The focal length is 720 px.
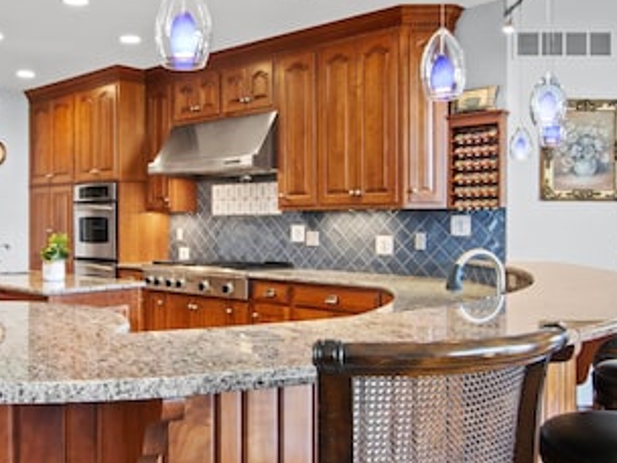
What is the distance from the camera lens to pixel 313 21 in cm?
495

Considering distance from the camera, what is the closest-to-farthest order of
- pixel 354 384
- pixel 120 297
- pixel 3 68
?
pixel 354 384 < pixel 120 297 < pixel 3 68

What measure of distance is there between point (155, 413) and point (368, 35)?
3.98 metres

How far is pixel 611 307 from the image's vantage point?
87.1 inches

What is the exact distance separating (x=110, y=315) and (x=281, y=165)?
3295mm

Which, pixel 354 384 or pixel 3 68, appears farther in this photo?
pixel 3 68

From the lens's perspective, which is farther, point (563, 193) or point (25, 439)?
point (563, 193)

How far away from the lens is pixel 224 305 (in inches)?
201

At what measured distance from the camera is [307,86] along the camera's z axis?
517 centimetres

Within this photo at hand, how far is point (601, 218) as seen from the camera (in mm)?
4841

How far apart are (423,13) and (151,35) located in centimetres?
190

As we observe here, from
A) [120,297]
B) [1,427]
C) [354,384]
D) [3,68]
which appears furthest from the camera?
[3,68]

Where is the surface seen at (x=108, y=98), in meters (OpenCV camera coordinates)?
(-1.80, -1.20, 6.30)

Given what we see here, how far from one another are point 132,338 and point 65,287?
2.91m

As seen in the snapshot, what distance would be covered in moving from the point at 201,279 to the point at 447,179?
6.08ft

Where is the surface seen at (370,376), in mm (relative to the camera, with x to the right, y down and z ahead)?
(80, 197, 1006)

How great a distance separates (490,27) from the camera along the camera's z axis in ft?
15.7

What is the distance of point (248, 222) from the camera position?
6060 millimetres

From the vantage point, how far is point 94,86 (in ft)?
21.1

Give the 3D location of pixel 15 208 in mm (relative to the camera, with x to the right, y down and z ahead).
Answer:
(-2967, -236, 6977)

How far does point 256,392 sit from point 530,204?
11.7 feet

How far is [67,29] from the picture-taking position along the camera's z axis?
195 inches

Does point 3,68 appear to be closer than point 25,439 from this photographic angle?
No
